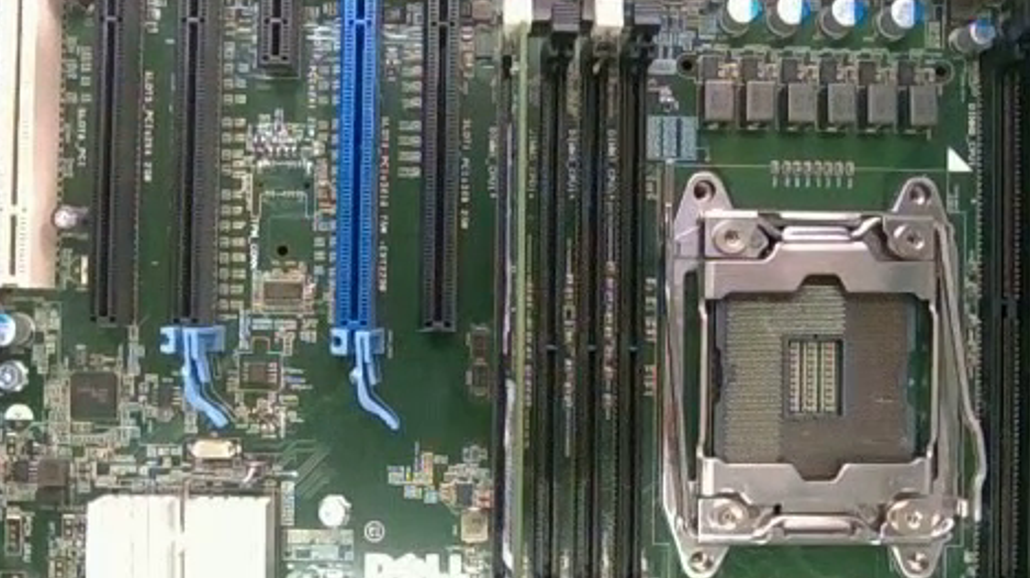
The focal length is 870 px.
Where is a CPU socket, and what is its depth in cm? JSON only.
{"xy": [820, 418], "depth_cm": 22.0}
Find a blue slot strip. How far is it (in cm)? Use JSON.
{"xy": [356, 339], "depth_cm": 20.9}
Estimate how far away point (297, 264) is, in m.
0.222
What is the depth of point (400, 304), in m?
0.222
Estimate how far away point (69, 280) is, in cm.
22.1
